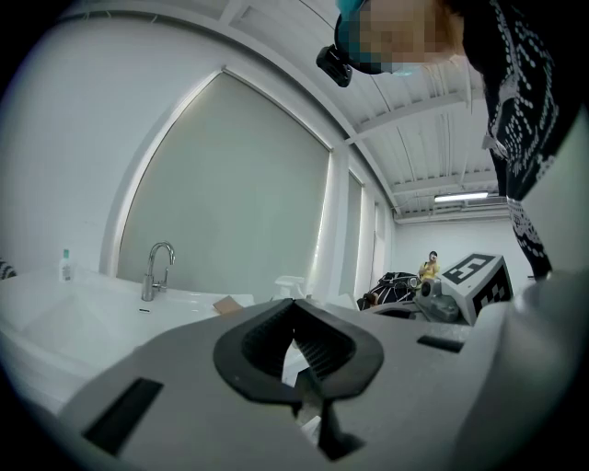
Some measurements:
From the look of it, pixel 266,297 is 101 centimetres from the camera.
Pixel 185,124 has a depth from the camera of 63 centimetres.
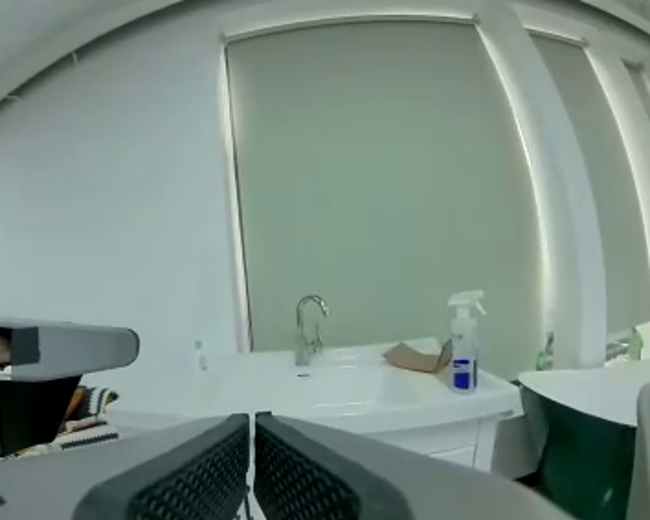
From the look of it, pixel 450,79 is 137 centimetres from the camera.
Pixel 414,315 has a depth from the camera of 125 centimetres.
